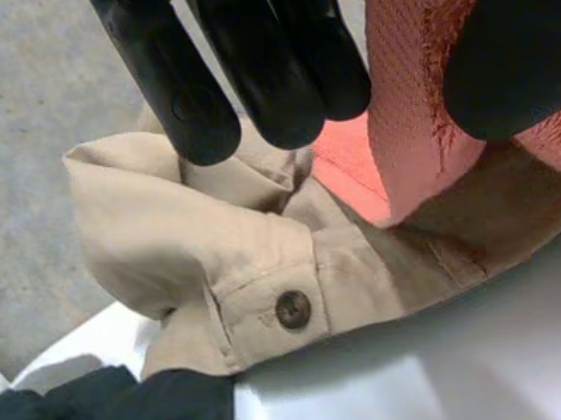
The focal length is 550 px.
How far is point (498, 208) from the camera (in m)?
0.283
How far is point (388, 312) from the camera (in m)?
0.251
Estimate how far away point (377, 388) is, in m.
0.252
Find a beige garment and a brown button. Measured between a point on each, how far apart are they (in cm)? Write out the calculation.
Beige garment: at (200, 247), depth ≈ 29.7 cm
Brown button: at (293, 305), depth ≈ 26.2 cm
Difference across the image ≈ 5.8 cm
Depth difference = 29.7 - 26.2 = 3.5 cm
Straight-line distance = √(difference across the image² + depth difference²) = √(5.8² + 3.5²) = 6.8 cm
